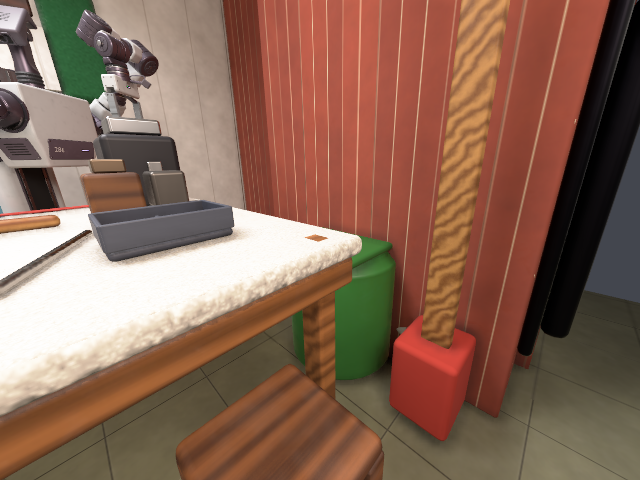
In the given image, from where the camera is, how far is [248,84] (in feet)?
6.463

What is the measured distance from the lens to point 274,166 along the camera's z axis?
1414 millimetres

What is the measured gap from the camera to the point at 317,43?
102.1 cm

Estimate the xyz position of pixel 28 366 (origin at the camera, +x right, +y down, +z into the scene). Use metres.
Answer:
(-0.224, 0.097, 0.190)

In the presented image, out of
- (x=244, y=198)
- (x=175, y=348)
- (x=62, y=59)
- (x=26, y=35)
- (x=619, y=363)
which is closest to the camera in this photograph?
(x=175, y=348)

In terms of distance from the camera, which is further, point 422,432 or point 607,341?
point 607,341

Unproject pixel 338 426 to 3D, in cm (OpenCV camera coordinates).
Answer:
(2.8, 28.0, 37.1)

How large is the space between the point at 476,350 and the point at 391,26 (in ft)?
3.695

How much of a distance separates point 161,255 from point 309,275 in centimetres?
24.3

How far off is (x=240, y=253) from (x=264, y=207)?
1884 millimetres

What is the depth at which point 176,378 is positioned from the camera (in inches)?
11.06

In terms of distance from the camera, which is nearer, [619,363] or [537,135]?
[537,135]

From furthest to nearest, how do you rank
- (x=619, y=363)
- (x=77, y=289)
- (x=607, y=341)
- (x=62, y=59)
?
(x=62, y=59)
(x=607, y=341)
(x=619, y=363)
(x=77, y=289)

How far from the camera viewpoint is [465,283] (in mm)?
833

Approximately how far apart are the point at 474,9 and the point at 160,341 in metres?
0.841

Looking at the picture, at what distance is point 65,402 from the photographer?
0.214 m

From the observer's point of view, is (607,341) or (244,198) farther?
(244,198)

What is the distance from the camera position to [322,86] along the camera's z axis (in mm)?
1053

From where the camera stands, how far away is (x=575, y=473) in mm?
717

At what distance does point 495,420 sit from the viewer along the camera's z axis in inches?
34.13

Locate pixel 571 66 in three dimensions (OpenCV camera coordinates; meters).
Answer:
(0.572, -0.394, 0.562)

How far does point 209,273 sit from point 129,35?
217.7 centimetres

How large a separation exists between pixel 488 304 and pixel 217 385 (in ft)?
3.524
